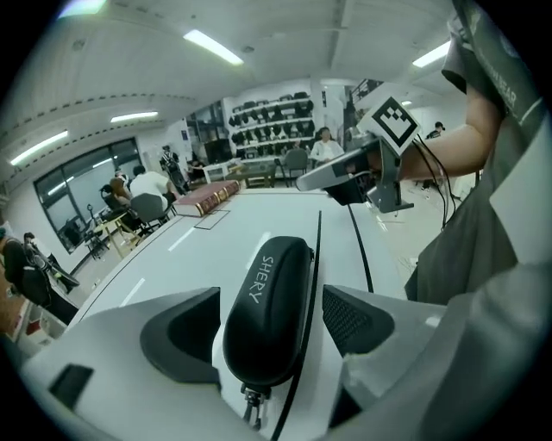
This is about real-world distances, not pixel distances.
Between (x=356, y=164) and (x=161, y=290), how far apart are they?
1.163ft

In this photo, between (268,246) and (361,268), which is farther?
(361,268)

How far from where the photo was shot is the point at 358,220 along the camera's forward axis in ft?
0.85

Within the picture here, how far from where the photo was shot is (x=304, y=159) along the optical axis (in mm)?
2353

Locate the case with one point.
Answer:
[270, 285]

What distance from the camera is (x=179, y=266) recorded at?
20.8 centimetres

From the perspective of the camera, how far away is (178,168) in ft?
9.75

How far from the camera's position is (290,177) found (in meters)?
2.96

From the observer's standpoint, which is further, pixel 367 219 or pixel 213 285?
pixel 367 219

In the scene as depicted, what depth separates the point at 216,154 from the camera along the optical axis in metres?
2.39

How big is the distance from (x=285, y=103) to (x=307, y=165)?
1444 millimetres

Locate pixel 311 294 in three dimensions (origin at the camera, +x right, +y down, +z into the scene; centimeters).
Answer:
(4.5, 9.2, 14.8)

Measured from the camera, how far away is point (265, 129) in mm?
2579

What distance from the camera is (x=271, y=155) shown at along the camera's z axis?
9.457 ft

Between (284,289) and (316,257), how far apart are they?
0.10 metres

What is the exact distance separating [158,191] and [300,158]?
2457 millimetres

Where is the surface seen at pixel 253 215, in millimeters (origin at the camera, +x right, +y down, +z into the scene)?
(-59, -14, 333)
